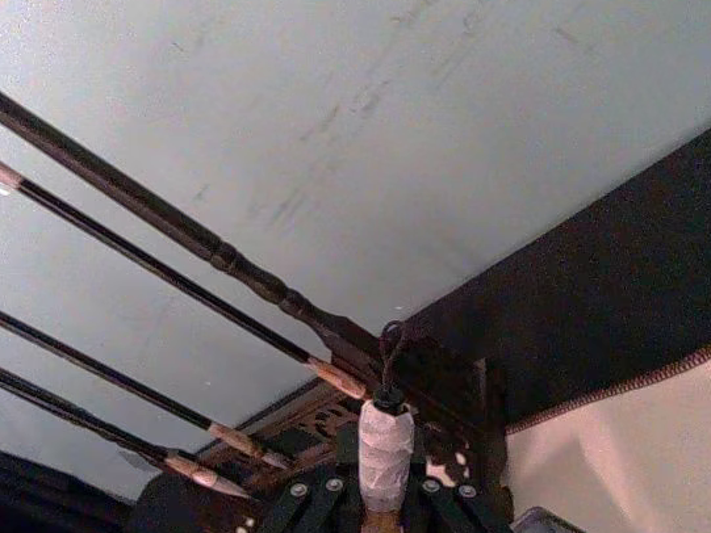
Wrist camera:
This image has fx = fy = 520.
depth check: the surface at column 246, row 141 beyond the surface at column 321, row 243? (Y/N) N.
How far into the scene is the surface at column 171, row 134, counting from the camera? Approximately 39.5 cm.
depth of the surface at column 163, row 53 Approximately 34.9 cm.
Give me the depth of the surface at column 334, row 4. Approximately 31.2 cm.
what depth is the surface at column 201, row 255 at Approximately 24.0 cm.
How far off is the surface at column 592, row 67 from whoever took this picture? Approximately 31.5 cm.
